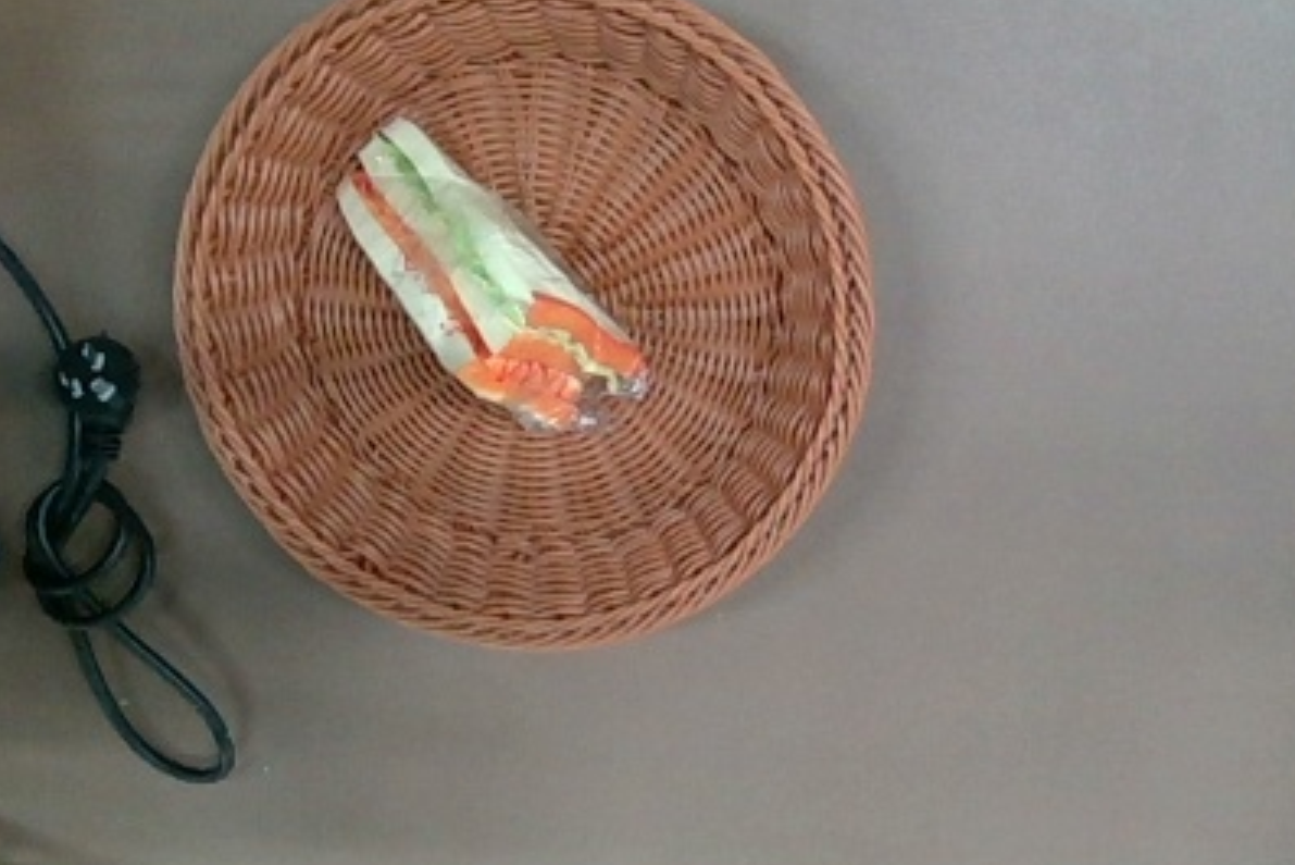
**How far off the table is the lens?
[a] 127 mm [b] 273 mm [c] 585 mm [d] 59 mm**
[c]

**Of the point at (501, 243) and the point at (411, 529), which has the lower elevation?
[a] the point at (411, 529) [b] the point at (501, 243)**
[a]

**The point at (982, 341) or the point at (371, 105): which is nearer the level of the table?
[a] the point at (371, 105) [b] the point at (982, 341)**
[b]

